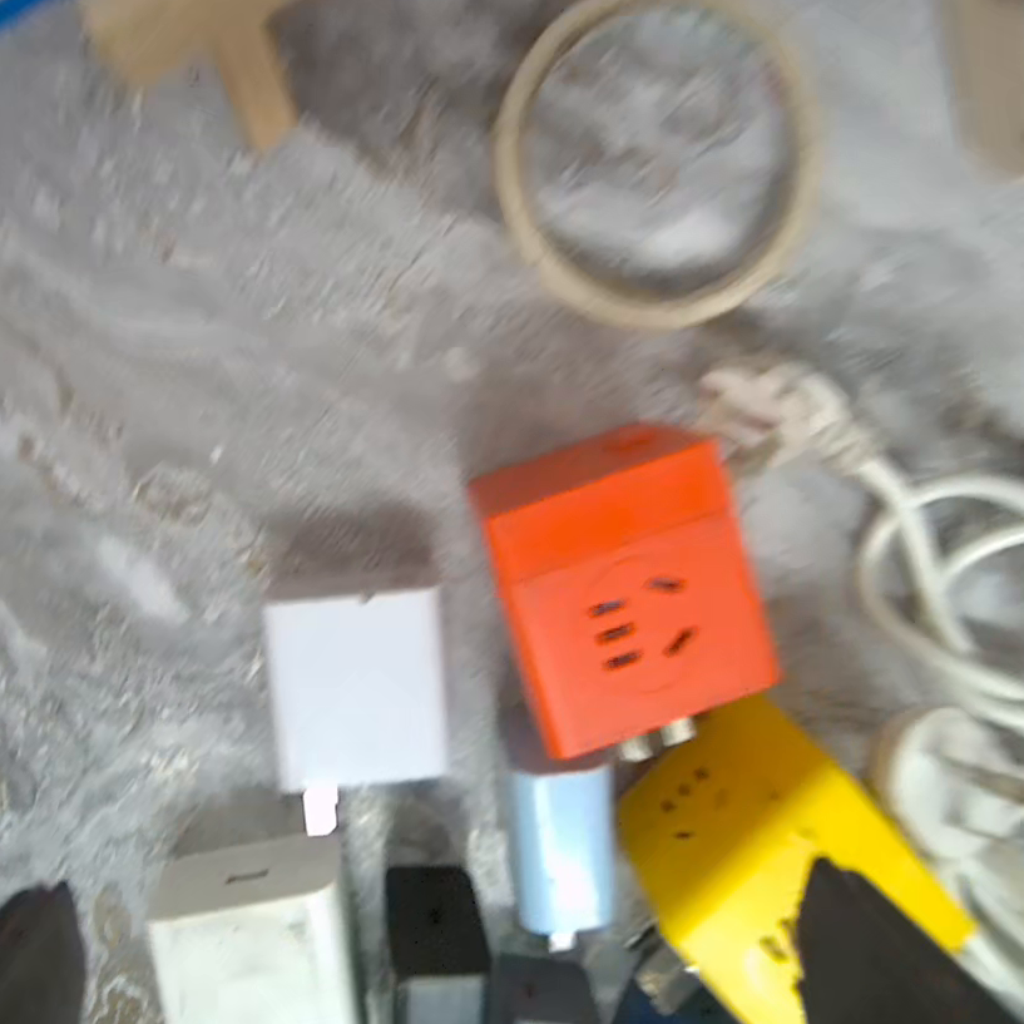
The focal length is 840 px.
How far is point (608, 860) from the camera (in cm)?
22.7
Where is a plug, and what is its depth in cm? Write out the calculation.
Location: (253, 968)
Endpoints: (160, 992), (352, 958)
Size in the image = √((352 - 160)² + (992 - 958)²) = 195 px
Real size ≈ 5.4 cm
Distance from the camera = focal length · real size / size in the image = 840 · 5.4 / 195 = 23.3 cm
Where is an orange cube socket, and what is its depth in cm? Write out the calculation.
Location: (622, 570)
Endpoints: (507, 617), (744, 551)
Size in the image = √((744 - 507)² + (617 - 551)²) = 246 px
Real size ≈ 5.8 cm
Distance from the camera = focal length · real size / size in the image = 840 · 5.8 / 246 = 19.8 cm
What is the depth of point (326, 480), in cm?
25.3
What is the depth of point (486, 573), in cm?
25.9
